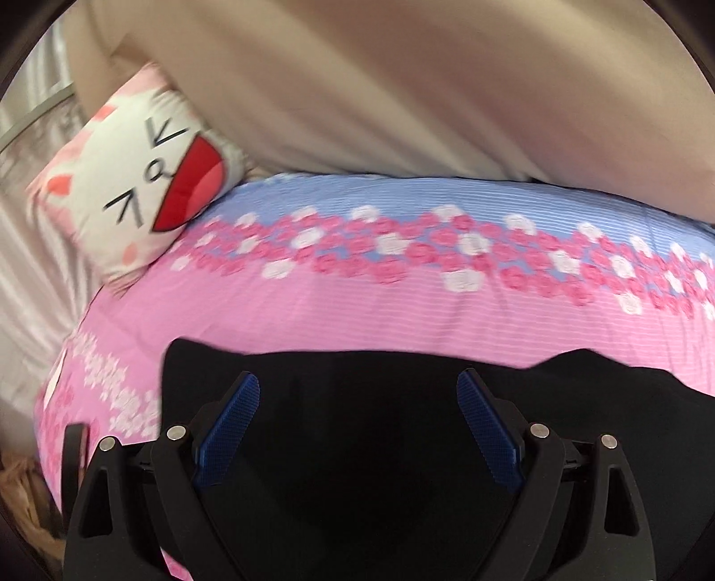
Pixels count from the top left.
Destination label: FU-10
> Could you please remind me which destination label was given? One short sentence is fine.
The destination label is FU-10.
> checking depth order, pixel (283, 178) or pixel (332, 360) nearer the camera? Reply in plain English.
Pixel (332, 360) is closer to the camera.
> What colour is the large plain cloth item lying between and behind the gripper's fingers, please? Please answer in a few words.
Black
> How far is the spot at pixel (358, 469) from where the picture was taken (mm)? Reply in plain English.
Roughly 141 mm from the viewpoint.
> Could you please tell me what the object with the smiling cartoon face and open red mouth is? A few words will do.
A pillow
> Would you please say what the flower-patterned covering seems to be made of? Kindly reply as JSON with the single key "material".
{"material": "fabric"}
